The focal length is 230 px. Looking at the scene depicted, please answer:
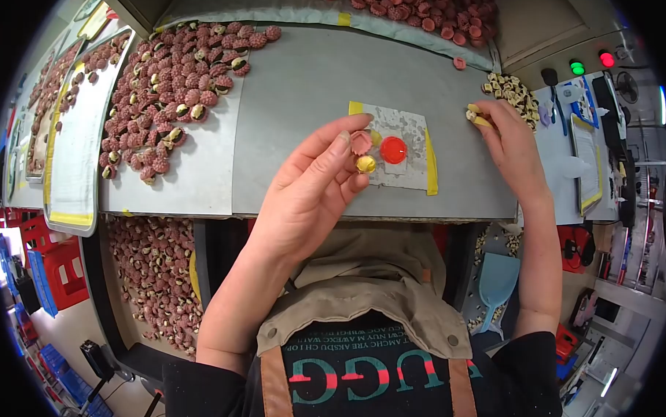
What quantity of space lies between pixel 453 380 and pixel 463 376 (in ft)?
0.041

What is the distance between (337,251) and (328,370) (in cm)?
20.1

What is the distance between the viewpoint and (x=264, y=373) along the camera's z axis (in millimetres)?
156

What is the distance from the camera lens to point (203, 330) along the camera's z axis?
22.5 centimetres

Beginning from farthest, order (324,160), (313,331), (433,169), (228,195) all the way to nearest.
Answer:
(433,169), (228,195), (313,331), (324,160)

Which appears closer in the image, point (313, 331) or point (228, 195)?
point (313, 331)

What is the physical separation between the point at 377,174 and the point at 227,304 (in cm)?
21.7

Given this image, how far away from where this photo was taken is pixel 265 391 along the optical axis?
139 millimetres

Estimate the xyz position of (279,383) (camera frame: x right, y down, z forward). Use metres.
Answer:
(-0.047, 0.149, 0.146)

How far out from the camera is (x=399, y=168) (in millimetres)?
237

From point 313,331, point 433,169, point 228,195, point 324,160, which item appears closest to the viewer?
point 324,160

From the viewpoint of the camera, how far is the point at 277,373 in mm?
153

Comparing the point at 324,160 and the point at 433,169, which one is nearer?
the point at 324,160

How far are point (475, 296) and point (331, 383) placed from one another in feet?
2.340

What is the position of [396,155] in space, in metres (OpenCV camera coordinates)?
(0.068, -0.057, 0.231)

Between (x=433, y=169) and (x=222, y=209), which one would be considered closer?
(x=222, y=209)

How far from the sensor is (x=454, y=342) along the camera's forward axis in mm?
162

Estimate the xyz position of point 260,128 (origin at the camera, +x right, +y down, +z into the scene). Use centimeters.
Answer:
(-7.7, -8.5, 22.0)

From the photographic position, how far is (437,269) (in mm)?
398

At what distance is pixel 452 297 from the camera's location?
0.519 m

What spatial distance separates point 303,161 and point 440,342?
0.204 meters

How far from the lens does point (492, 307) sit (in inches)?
23.40

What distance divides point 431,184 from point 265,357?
25.4cm
